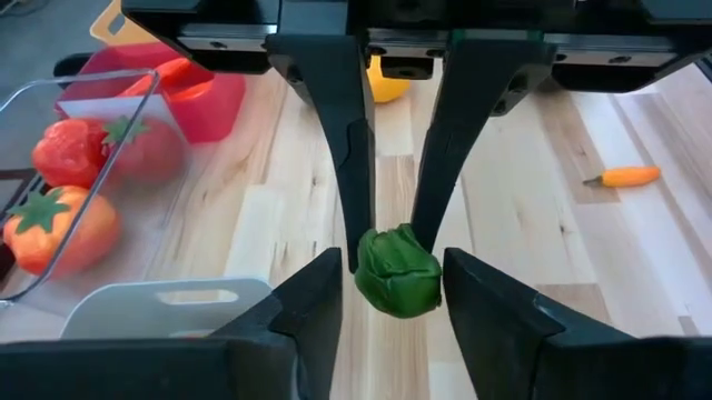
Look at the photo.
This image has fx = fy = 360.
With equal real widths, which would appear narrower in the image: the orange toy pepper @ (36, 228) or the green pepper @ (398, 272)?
the orange toy pepper
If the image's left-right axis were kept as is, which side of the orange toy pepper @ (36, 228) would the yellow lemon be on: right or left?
right
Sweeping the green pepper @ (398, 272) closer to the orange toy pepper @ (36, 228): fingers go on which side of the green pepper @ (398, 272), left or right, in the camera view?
right
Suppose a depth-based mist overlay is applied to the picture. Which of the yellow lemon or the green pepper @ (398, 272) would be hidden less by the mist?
the green pepper
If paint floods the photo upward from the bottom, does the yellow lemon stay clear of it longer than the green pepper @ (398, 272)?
yes
